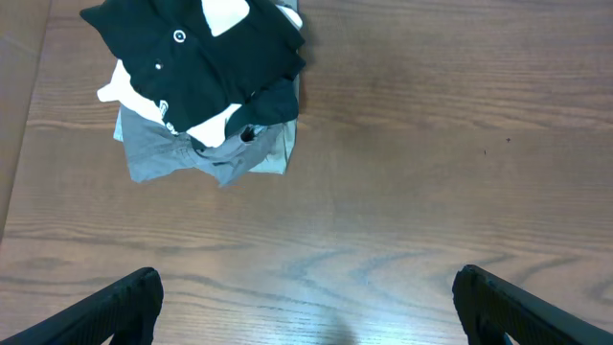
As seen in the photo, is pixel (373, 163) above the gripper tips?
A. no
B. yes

B

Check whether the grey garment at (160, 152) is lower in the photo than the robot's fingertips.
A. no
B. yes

A

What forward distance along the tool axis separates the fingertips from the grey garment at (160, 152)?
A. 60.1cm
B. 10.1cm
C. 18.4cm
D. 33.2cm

D

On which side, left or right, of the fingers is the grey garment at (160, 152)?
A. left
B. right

A

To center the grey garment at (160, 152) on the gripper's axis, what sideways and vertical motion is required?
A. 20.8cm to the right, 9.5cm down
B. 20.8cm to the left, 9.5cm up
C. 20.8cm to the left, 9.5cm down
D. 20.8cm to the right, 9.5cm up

C

